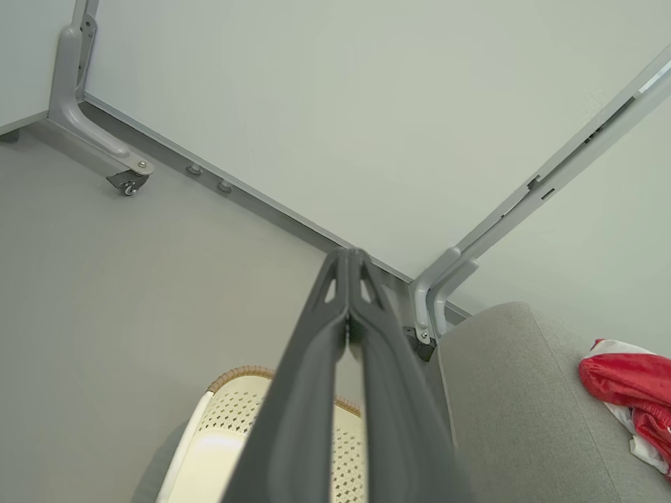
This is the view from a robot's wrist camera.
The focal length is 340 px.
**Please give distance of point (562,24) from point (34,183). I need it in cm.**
about 100.7 cm

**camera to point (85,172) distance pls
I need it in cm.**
about 68.3 cm

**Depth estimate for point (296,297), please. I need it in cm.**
about 78.5 cm

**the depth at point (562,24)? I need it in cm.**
about 59.2 cm

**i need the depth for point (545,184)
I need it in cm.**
about 78.6 cm

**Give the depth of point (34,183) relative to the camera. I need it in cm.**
about 60.5 cm

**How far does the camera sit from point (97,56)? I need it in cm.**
about 66.6 cm

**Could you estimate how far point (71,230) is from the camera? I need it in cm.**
about 58.9 cm

